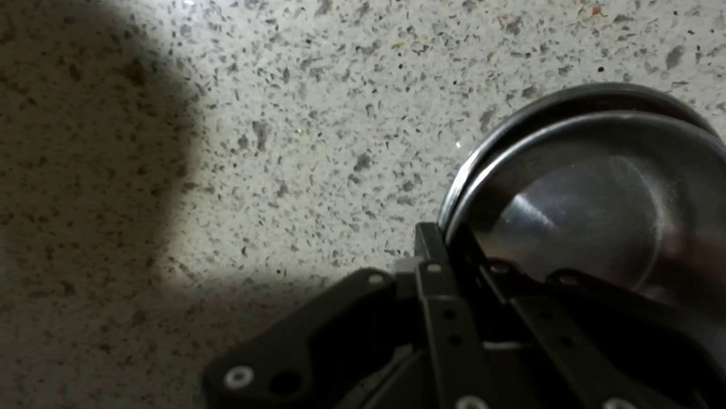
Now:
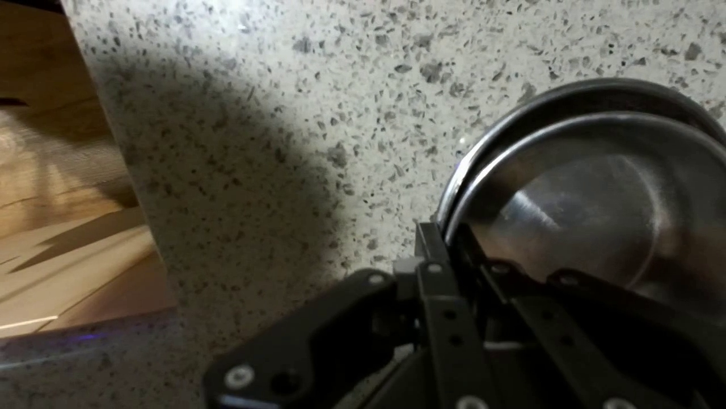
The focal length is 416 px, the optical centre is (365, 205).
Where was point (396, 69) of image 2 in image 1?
out of view
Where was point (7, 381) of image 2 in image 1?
out of view
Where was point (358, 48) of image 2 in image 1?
out of view
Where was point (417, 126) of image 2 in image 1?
[215, 40]
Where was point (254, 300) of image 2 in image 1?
[65, 232]
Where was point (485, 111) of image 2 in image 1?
[283, 24]
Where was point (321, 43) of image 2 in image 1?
out of view
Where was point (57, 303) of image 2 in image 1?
out of view
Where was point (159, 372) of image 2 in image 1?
out of view
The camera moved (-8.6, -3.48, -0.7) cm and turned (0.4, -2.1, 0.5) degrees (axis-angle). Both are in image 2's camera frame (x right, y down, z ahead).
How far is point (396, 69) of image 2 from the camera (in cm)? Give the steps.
Same point in image 1: out of view, so can't triangulate
Depth ≈ 19.1 cm
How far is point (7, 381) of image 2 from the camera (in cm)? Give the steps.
Same point in image 1: out of view, so can't triangulate
Depth ≈ 25.2 cm
